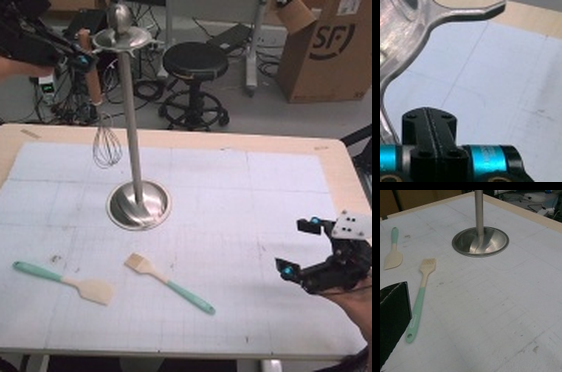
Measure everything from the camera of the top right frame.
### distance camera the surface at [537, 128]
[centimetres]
55.3

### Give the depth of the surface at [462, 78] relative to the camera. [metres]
0.607

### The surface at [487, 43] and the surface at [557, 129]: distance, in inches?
8.9

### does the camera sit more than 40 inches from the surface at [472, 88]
no

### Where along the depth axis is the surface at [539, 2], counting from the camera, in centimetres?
170.1

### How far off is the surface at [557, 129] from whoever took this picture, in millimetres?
553

